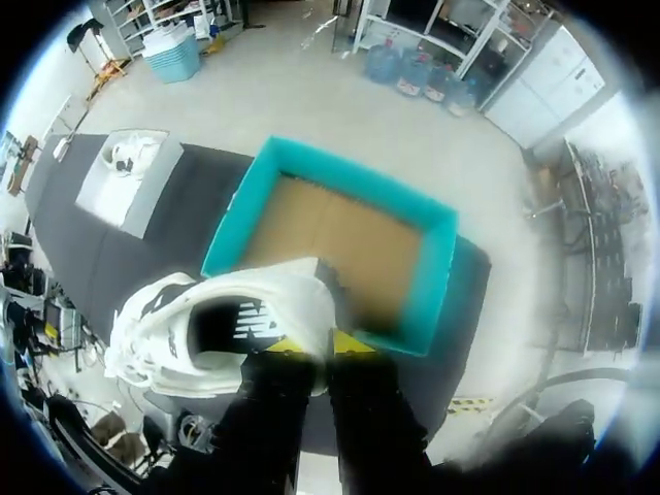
**Camera-to-teal shoebox at <235, 222> range? (Unit: meters) Digits only.**
0.38

**What is the true 3D distance from the teal shoebox at <235, 222> to the surface at <320, 100>? (Unit: meters) Digits only.**
1.64

**What's the distance from my viewpoint to the surface at <352, 140>? (Unit: meters) Digits only.**
1.44

